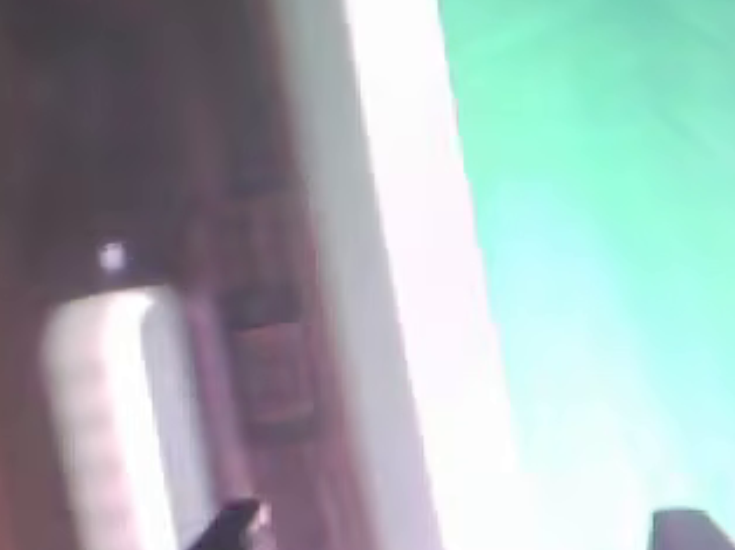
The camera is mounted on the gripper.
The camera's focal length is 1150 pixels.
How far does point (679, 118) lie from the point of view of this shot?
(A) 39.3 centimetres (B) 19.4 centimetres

(A)

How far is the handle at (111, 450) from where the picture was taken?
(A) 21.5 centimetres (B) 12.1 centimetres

(A)

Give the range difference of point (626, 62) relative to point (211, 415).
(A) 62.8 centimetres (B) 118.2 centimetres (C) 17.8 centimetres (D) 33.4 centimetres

(C)

